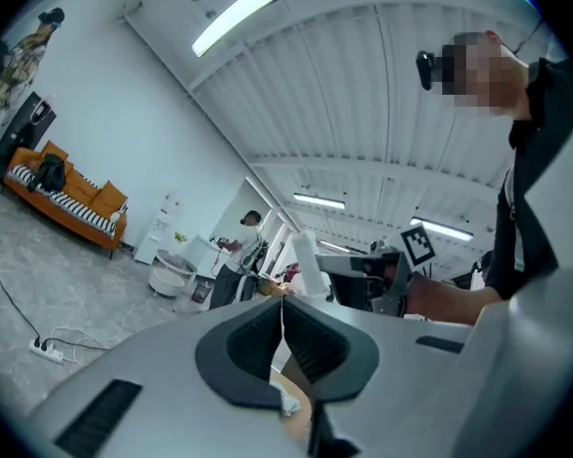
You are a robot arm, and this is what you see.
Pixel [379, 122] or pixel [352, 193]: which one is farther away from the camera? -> pixel [352, 193]
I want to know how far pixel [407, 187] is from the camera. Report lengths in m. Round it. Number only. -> 2.0
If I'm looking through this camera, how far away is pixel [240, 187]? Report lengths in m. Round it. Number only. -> 3.6
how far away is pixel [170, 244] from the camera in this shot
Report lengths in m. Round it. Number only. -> 2.2
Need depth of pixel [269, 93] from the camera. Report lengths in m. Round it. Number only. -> 1.7
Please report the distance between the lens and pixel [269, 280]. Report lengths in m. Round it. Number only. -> 4.6
